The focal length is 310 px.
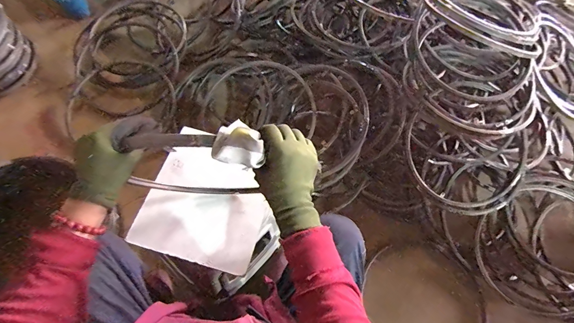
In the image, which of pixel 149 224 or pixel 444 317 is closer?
pixel 149 224

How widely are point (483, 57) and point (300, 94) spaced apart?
665 mm

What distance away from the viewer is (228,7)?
148.1 centimetres

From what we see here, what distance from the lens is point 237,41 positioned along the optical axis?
136.5 cm

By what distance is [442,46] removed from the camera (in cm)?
111.8

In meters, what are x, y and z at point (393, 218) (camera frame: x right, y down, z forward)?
(0.364, 0.193, 1.057)

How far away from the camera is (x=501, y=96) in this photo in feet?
3.364

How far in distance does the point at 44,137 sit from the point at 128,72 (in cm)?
43.4

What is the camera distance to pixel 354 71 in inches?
44.79

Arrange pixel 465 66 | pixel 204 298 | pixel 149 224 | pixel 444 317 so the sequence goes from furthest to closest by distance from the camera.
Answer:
pixel 465 66 → pixel 444 317 → pixel 204 298 → pixel 149 224

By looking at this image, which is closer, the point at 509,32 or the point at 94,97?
the point at 509,32

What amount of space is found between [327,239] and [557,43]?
160.1 centimetres

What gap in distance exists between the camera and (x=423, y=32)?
1.084m

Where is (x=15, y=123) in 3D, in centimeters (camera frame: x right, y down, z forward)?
(-107.3, -15.0, 122.4)

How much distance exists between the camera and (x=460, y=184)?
3.876ft

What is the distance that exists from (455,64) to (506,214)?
564 millimetres

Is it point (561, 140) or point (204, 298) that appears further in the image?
point (561, 140)

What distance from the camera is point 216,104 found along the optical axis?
1.213 meters

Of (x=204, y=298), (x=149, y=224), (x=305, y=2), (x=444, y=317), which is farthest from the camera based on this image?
(x=305, y=2)

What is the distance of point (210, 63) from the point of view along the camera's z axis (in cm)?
121.1

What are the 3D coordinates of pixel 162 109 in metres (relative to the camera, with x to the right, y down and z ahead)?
(-0.487, -0.204, 1.212)

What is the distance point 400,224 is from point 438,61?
0.620 meters

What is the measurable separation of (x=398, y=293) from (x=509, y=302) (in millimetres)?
332
